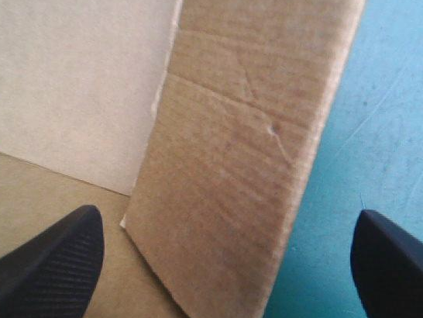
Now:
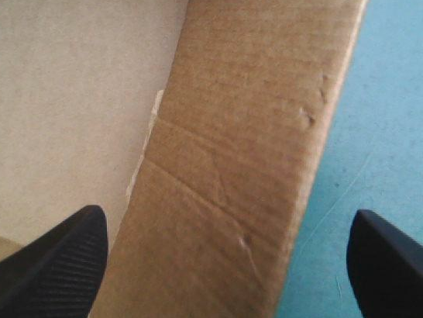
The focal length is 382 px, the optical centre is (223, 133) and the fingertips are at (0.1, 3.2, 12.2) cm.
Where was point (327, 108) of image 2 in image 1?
out of view
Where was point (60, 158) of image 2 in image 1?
[79, 83]
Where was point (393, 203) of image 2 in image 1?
out of view
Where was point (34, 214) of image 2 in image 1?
[60, 139]
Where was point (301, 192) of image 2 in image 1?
[334, 69]
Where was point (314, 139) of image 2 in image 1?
[351, 7]
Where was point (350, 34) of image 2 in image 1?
out of view
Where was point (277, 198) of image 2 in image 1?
[307, 79]
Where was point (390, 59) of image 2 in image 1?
out of view
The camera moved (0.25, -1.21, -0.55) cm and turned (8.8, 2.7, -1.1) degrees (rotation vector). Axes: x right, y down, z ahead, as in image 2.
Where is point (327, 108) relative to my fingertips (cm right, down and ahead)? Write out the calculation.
Same point in image 1: out of view, so can't triangulate
Depth ~ 11.2 cm
Right of the camera = (x - centre x) * depth / focal length = (327 - 223) * 11.2 / 382 = 3.0 cm
Down from the camera = (y - centre y) * depth / focal length = (108 - 133) * 11.2 / 382 = -0.7 cm
Offset = (right, down, depth) - fingertips = (3.0, -0.7, 11.2) - (0.1, 3.2, 12.2) = (2.9, -3.9, -1.0) cm
Would the fingertips close on that exact spot? no
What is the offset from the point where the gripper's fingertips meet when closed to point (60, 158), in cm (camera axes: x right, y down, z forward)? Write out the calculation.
Same point in image 1: (79, 83)
Lens distortion: small
With the camera's turn undone = (79, 83) rotated by (-8.8, -2.7, 1.1) degrees = (60, 139)
Disparity in y = 139 - 158 = -19 px
Pixels from centre = 139 - 133 = 6 px
Depth = (focal length * move down - pixels from centre * move ahead) / disparity = (382 * (-1.21) - 6 * (-0.55)) / (-19) = (-462.22 - (-3.3)) / (-19) = -458.92 / (-19) = 24.2 cm
Right of the camera = (x - centre x) * depth / focal length = (60 - 223) * 24.2 / 382 = -10.3 cm
Down from the camera = (y - centre y) * depth / focal length = (158 - 133) * 24.2 / 382 = 1.6 cm
Offset = (right, down, depth) - fingertips = (-10.3, 1.6, 24.2) - (0.1, 3.2, 12.2) = (-10.4, -1.6, 12.0) cm
Would the fingertips close on that exact spot? no
